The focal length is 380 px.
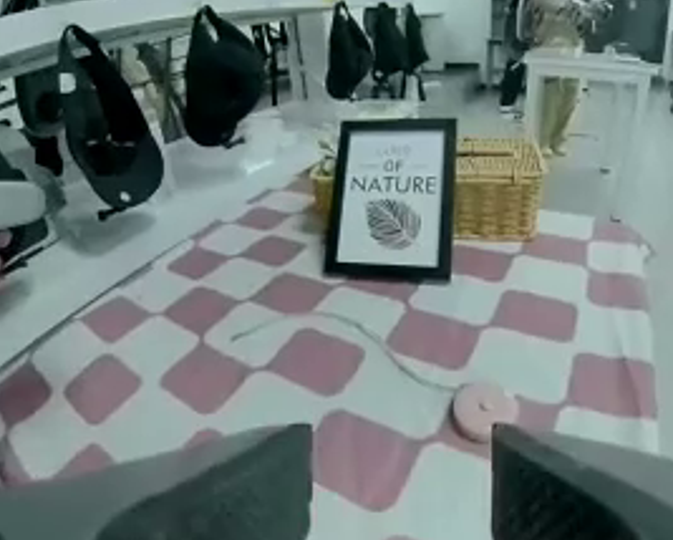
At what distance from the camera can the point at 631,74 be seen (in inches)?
46.68

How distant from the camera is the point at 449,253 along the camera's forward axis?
0.41 meters

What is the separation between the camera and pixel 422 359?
334 mm

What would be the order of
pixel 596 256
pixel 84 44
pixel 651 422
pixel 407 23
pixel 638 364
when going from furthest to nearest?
pixel 407 23, pixel 84 44, pixel 596 256, pixel 638 364, pixel 651 422

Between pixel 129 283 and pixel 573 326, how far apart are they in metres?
0.55

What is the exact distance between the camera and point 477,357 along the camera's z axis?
0.32 m

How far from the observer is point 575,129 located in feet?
8.85

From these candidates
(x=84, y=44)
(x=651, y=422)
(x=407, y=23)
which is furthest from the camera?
(x=407, y=23)

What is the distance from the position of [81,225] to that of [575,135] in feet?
10.67

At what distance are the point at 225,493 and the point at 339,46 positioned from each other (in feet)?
3.41

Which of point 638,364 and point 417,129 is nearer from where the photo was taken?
point 638,364

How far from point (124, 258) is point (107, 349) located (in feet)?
0.70

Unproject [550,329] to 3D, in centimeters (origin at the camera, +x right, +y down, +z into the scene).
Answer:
(20.5, 6.0, 32.9)

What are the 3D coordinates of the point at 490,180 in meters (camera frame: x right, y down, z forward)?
(0.181, -0.107, 0.418)

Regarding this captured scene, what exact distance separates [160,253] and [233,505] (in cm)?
55.1

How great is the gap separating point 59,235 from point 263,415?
62.0 centimetres

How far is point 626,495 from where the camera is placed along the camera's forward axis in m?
0.06

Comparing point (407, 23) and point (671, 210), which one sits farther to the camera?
point (671, 210)

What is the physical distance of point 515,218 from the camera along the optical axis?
441 millimetres

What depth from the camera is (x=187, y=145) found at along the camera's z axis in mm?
1133

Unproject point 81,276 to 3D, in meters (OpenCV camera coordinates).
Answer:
(-0.393, 0.013, 0.546)

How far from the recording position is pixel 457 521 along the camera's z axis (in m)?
0.22

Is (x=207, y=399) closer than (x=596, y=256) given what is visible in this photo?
Yes
